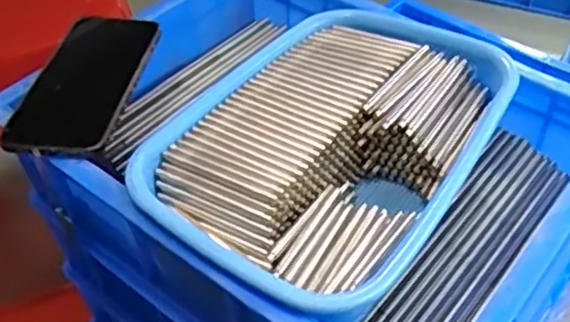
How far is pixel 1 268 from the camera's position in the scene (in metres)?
1.164

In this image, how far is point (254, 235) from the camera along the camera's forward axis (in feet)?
1.473

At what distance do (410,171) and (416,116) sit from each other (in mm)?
43

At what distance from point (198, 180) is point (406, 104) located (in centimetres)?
17.5

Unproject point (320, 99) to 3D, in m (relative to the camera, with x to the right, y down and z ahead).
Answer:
(0.028, -0.049, 0.530)

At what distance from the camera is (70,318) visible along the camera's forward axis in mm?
845

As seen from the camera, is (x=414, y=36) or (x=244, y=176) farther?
(x=414, y=36)

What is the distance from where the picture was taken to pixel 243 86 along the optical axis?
539 millimetres

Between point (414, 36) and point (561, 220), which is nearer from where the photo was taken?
point (561, 220)

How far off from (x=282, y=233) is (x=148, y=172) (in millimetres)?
103

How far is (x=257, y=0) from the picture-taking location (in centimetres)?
69.5

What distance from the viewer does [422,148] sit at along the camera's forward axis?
1.661 feet

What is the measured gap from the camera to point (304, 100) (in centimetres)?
53.2

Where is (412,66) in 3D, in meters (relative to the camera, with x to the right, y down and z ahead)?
(0.106, -0.079, 0.545)

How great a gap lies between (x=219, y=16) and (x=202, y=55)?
0.141 feet

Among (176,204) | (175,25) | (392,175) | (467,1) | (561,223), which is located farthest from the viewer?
(467,1)

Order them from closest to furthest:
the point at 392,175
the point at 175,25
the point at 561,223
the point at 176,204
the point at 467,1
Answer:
the point at 561,223 → the point at 176,204 → the point at 392,175 → the point at 175,25 → the point at 467,1

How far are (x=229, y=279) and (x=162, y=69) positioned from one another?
29.3cm

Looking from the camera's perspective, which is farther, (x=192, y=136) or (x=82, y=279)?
(x=82, y=279)

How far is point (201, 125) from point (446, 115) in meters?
0.191

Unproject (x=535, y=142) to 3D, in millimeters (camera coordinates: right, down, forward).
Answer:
(213, -16, 550)

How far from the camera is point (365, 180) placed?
539mm

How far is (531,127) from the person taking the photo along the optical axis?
21.43 inches
